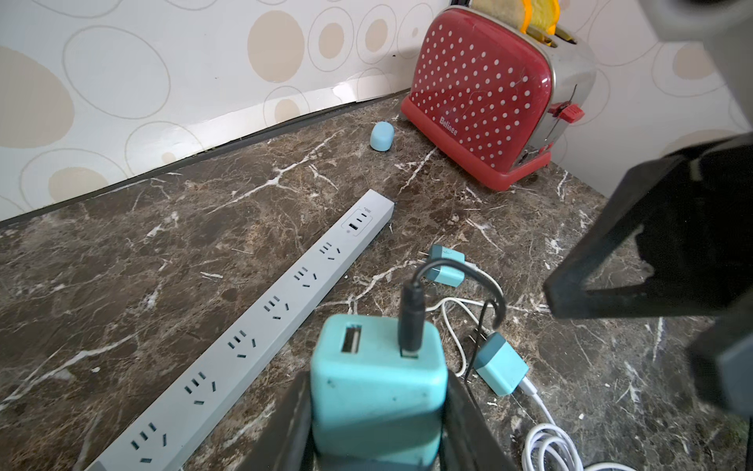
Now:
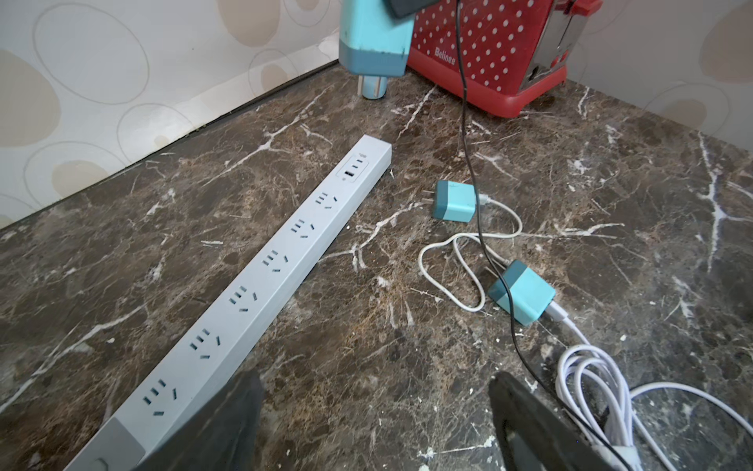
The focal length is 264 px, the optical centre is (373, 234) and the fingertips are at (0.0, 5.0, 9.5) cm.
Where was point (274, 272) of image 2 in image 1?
[274, 319]
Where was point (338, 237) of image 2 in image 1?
[336, 286]
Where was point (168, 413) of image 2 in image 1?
[156, 461]
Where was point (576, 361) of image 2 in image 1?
[541, 437]
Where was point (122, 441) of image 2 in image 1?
out of view
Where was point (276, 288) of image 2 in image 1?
[275, 336]
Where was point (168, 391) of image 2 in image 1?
[158, 437]
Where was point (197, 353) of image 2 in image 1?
[191, 397]
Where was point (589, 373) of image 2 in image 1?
[551, 451]
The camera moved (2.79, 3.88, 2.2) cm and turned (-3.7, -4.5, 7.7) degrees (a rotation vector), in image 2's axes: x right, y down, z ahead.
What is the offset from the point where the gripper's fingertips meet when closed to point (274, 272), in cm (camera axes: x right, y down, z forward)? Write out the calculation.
Match in image 1: (274, 319)
Lens distortion: small, but non-square pixels can throw off triangulation
Depth ≈ 25.2 cm
Right of the camera ≈ -9.5 cm
Down from the camera ≈ 3.3 cm
Offset = (right, down, depth) - fingertips = (-9.5, 3.3, 25.2) - (0.0, 5.0, 9.5) = (-9.5, -1.7, 15.7) cm
If I closed now, would that point be between the fingertips? no
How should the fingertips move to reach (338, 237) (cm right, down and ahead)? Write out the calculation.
Match in image 1: (336, 286)
Lens distortion: small, but non-square pixels can throw off triangulation
Depth ≈ 30.9 cm
Right of the camera = (x - centre x) × depth / focal length = (338 - 373) × 30.9 / 264 = -4.1 cm
Down from the camera = (y - centre y) × depth / focal length = (237 - 234) × 30.9 / 264 = 0.4 cm
Offset = (right, down, depth) - fingertips = (-4.1, 0.4, 30.9) - (0.0, 5.0, 9.5) = (-4.1, -4.6, 21.4) cm
If I closed now, would that point be between the fingertips? no
